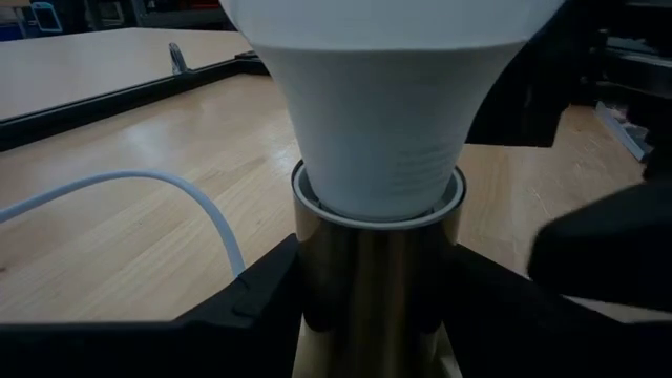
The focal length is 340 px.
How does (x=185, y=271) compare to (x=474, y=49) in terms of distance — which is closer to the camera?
(x=474, y=49)

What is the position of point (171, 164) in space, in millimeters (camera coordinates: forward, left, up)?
(240, 119, 19)

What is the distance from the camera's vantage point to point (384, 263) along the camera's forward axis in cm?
7.2

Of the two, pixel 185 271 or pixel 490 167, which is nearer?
pixel 185 271

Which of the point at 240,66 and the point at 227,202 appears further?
the point at 240,66

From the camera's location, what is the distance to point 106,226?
0.180 metres

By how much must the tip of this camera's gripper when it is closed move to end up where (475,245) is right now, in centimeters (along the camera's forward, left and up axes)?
(5.3, -5.5, -0.7)

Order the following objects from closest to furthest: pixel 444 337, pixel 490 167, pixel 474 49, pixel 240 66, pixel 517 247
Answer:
pixel 474 49
pixel 444 337
pixel 517 247
pixel 490 167
pixel 240 66

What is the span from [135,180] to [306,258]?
0.611ft

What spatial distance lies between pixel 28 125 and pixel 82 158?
94 millimetres

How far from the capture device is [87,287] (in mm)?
145

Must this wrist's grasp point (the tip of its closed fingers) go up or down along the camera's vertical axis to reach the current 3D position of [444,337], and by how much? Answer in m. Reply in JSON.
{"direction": "down", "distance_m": 0.033}

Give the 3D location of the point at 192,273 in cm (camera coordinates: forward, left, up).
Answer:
(15.1, 6.5, -3.7)

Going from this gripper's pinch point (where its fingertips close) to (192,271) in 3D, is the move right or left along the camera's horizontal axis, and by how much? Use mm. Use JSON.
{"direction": "left", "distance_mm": 76}

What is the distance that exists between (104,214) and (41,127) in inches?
7.25

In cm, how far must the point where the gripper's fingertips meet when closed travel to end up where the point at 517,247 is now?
9.1

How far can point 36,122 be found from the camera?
0.963ft

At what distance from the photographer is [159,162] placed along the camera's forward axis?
244 mm

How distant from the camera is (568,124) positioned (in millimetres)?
295

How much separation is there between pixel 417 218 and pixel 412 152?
1.6cm

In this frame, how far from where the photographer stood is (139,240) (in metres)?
0.170

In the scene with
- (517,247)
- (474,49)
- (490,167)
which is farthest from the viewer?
(490,167)

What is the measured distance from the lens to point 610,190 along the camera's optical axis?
0.666ft

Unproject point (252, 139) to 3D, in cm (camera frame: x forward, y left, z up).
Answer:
(27.6, 7.0, 4.2)

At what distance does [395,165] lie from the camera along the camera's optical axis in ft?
0.205

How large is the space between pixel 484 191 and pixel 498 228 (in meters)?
0.036

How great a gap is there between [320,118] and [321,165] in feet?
0.036
